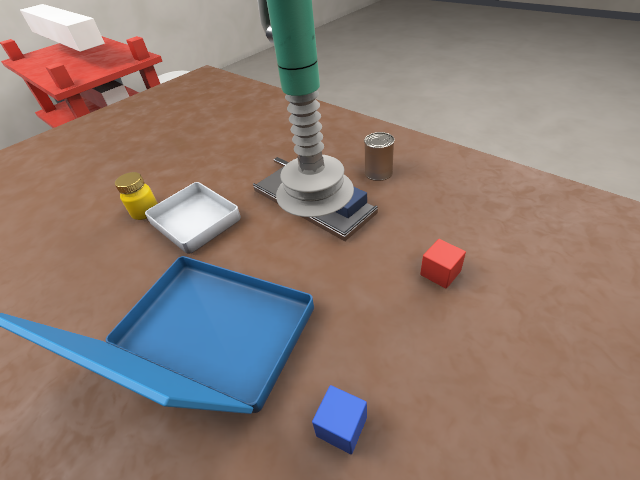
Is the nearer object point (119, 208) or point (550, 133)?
point (119, 208)

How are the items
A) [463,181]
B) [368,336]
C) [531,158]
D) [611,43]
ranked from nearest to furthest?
[368,336], [463,181], [531,158], [611,43]

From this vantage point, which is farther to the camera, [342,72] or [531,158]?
[342,72]

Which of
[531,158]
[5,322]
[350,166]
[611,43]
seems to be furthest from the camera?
[611,43]

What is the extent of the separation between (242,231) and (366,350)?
0.34 m

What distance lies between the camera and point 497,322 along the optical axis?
0.54m

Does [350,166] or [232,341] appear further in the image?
[350,166]

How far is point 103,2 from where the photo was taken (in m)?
2.71

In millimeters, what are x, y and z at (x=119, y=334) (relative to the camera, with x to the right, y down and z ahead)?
(-304, 143, 570)

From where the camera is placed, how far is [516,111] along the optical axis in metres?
2.50

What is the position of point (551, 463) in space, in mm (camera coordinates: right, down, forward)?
(255, 246, 413)

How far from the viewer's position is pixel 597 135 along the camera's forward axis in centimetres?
221.7

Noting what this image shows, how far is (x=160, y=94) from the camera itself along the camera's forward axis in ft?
4.14

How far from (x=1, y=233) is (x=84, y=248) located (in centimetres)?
22.4

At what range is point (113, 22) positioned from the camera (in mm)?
2802

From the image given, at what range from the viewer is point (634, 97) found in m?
2.49

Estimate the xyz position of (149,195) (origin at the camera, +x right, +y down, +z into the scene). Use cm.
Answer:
(-35.0, -9.1, 77.1)

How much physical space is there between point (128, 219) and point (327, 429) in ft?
2.02

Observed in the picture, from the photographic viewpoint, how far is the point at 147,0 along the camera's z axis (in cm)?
290.3

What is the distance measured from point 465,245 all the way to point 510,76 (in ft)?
9.32

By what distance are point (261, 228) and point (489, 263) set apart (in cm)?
41.5

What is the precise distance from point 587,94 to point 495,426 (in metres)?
2.95

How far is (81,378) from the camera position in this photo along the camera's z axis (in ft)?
1.77
